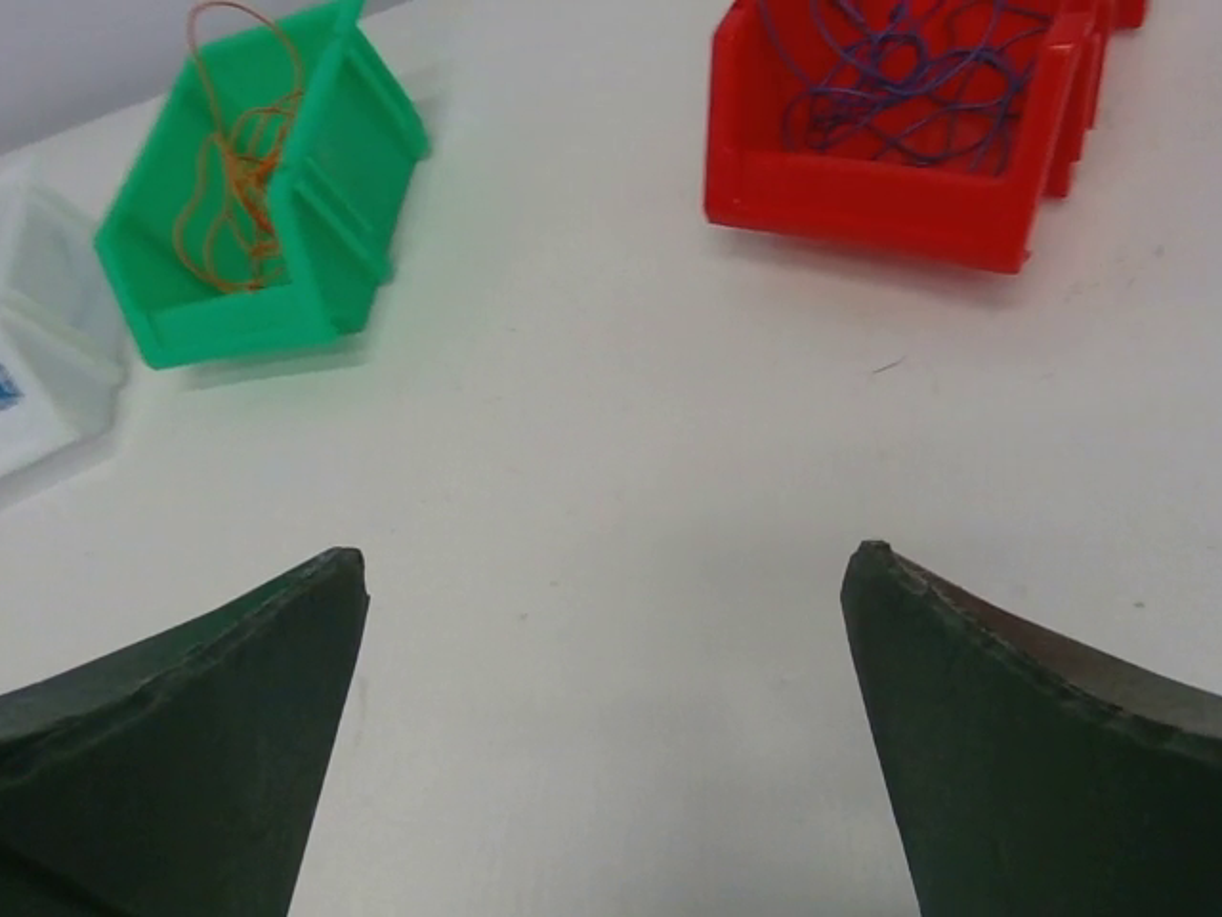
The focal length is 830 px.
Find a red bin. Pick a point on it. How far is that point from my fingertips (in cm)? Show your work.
Where the fingertips would meet: at (605, 565), depth ≈ 14.9 cm
Red bin: at (871, 191), depth ≈ 28.1 cm
Forward = object depth - fingertip depth = 28.1 - 14.9 = 13.2 cm
Right of the fingertips ≈ 9.0 cm
Down from the fingertips ≈ -11.2 cm
Distance = sqrt(forward^2 + right^2 + down^2) = sqrt(13.2^2 + 9.0^2 + (-11.2)^2) = 19.5 cm
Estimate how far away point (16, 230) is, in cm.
42.4
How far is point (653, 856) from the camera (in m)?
0.248
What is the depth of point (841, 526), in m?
0.275
